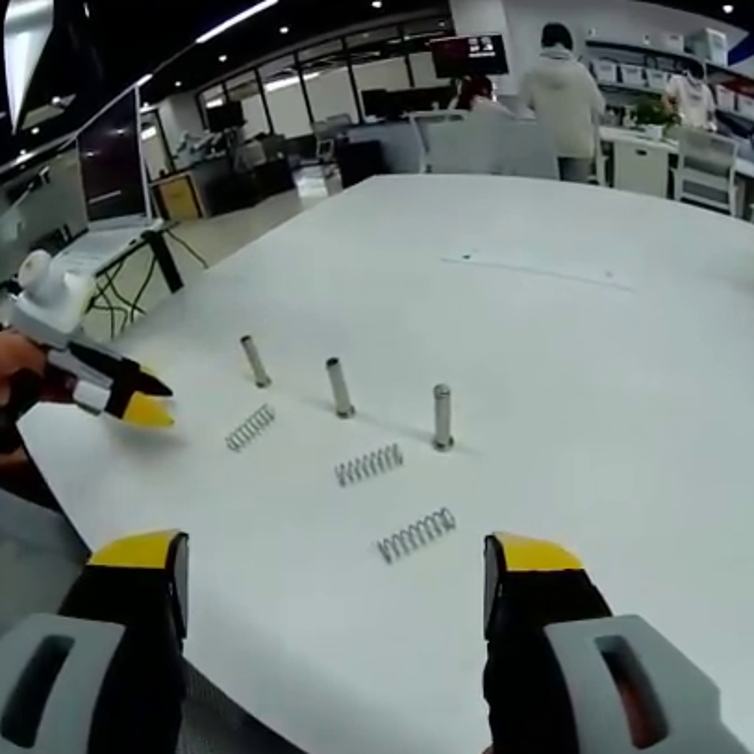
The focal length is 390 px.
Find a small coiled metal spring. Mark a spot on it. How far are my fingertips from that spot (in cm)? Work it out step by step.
Where the fingertips would meet: at (340, 549), depth: about 12.5 cm
Small coiled metal spring: at (249, 430), depth: about 35.7 cm
Forward = object depth - fingertip depth = 35.7 - 12.5 = 23.2 cm
Right of the fingertips: about -7.9 cm
Down from the fingertips: about -0.6 cm
Total distance = sqrt(forward^2 + right^2 + down^2) = sqrt(23.2^2 + (-7.9)^2 + (-0.6)^2) = 24.5 cm
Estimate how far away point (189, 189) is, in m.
4.40
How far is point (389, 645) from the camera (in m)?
0.18
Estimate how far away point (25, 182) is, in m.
4.04
